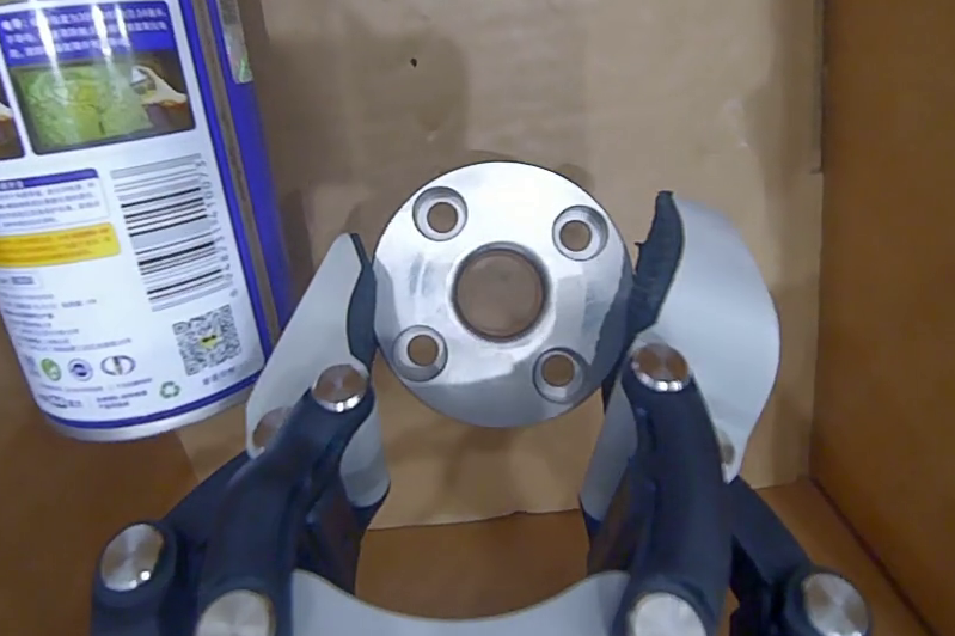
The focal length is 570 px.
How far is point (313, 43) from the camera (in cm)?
15.4
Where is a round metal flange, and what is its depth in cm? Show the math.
Pixel: (503, 270)
Edges: (503, 161), (503, 427)
Apparent size = 427 − 161 = 266 px
Actual size ≈ 5.3 cm
Depth = focal length × actual size / apparent size = 570 × 5.3 / 266 = 11.4 cm
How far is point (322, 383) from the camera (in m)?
0.09
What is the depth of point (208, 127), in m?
0.12
